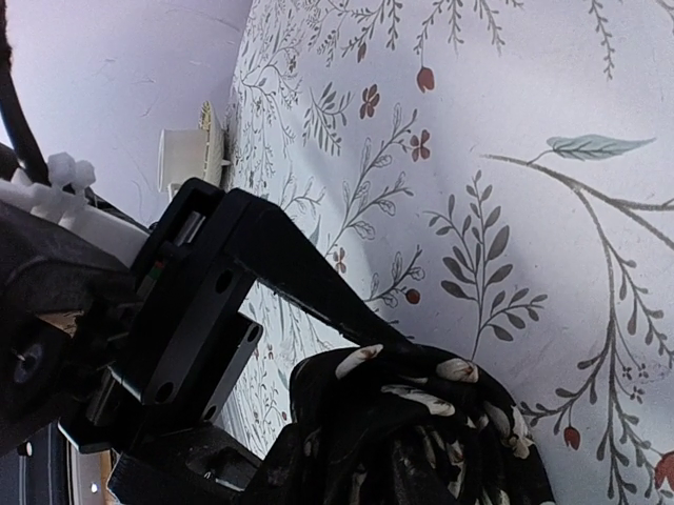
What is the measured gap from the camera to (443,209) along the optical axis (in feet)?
0.384

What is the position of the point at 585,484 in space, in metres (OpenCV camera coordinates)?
(0.064, 0.060, 0.064)

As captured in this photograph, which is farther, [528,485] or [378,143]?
[378,143]

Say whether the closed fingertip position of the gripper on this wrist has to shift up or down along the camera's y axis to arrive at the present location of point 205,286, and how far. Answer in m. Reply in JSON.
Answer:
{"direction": "up", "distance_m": 0.042}

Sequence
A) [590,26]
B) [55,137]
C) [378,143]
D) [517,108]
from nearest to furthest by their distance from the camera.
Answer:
[590,26] < [517,108] < [378,143] < [55,137]

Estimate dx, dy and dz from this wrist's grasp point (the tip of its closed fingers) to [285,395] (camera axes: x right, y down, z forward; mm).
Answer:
(-41, 56, 159)

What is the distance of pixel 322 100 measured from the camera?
202mm

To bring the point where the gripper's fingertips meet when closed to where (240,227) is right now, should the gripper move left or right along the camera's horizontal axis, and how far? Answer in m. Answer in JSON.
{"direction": "left", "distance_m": 0.029}

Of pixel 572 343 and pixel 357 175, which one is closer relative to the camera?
pixel 572 343

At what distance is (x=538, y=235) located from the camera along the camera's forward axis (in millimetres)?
85

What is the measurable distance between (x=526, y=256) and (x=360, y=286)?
0.284 ft

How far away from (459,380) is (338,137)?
5.43 inches

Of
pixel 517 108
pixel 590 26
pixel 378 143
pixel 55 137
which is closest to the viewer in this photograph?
pixel 590 26

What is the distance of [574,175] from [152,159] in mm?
647

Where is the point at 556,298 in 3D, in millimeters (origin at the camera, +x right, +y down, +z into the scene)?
(55, 12, 80)

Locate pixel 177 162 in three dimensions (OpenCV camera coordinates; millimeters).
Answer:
(-210, -114, 427)

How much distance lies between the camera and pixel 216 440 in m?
0.115

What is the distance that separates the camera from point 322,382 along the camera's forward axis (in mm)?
92

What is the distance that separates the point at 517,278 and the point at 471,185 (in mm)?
33

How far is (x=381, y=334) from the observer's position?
0.330 ft

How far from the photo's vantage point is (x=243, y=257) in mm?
98

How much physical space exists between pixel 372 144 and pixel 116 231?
0.368ft

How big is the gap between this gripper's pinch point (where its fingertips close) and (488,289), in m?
0.059

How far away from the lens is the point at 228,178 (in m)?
0.449

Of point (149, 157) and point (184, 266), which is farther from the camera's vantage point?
point (149, 157)

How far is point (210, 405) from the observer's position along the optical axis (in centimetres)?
12.9

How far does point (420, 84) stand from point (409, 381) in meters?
0.105
